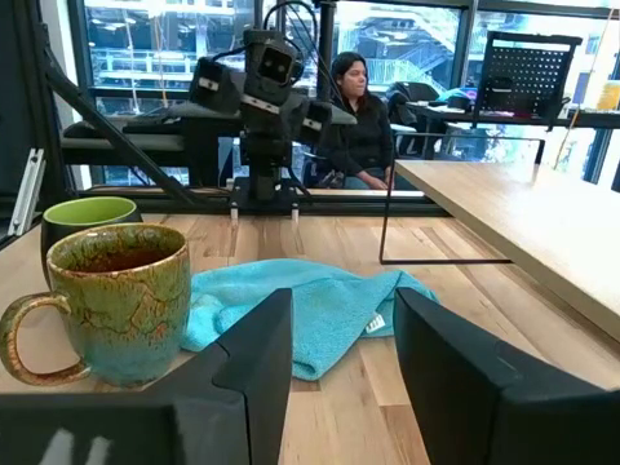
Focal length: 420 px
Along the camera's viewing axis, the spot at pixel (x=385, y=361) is 39.0 cm out.
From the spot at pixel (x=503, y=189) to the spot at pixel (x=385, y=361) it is 21.3 cm.
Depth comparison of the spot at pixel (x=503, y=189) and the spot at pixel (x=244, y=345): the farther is the spot at pixel (x=503, y=189).
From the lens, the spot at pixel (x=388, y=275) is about 49.4 cm away.
